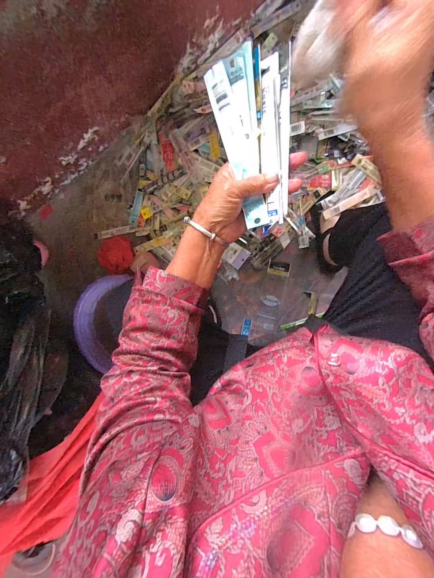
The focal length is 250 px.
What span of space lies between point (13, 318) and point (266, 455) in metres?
0.73

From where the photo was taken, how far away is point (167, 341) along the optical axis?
0.29 meters

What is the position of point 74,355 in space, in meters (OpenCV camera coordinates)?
(-0.387, 0.181, 0.680)

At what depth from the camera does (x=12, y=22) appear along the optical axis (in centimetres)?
45.4

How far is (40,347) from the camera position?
0.69 metres

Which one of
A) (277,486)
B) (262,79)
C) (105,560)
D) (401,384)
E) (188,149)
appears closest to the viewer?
(105,560)

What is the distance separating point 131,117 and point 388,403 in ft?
2.97

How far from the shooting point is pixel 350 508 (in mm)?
124

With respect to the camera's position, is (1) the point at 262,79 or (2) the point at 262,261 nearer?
(1) the point at 262,79

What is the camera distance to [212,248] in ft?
0.99

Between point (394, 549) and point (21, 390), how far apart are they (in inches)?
30.87

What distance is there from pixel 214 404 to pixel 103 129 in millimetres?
843

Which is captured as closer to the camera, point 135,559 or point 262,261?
point 135,559

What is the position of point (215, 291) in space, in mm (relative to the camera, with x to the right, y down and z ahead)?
(-4, 9, 772)

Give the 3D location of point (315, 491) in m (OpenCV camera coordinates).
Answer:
(0.051, 0.104, 0.129)

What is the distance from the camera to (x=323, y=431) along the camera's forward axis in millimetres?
169

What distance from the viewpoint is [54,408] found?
63.3 centimetres

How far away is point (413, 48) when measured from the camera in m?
0.16

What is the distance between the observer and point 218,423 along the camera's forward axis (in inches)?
8.28

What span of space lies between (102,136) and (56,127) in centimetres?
11.9

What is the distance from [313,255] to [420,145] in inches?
20.81

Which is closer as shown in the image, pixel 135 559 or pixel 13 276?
pixel 135 559

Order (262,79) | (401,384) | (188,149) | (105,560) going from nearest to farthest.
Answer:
(105,560), (401,384), (262,79), (188,149)
